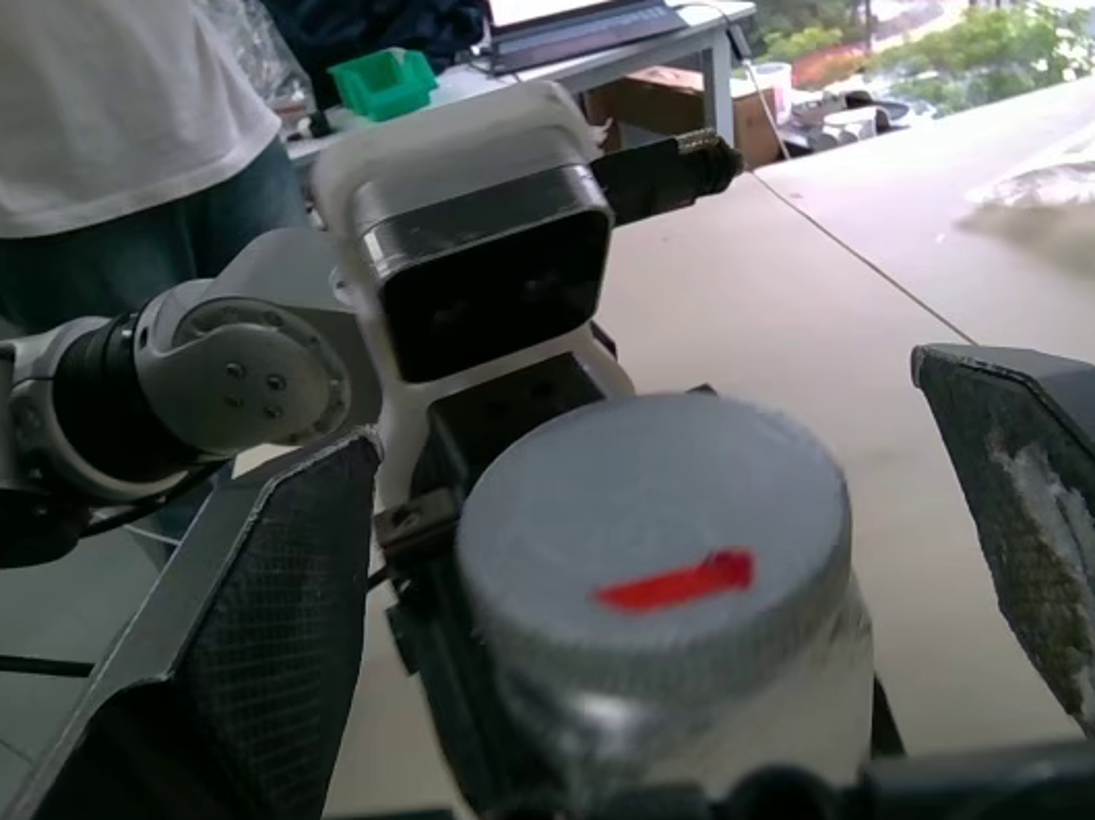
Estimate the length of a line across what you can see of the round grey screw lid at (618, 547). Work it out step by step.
Physical size: about 4.4 cm
Endpoints: (457, 547), (848, 547)
Size in pixels = 848 - 457 = 391 px
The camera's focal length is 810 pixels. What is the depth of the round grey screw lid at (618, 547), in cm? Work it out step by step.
Depth = focal length * physical size / size in pixels = 810 * 4.4 / 391 = 9.1 cm
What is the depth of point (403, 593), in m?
0.15
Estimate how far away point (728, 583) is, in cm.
8.3
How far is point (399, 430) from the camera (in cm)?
15.7
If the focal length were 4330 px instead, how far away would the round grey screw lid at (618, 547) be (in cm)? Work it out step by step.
Depth = focal length * physical size / size in pixels = 4330 * 4.4 / 391 = 48.7 cm
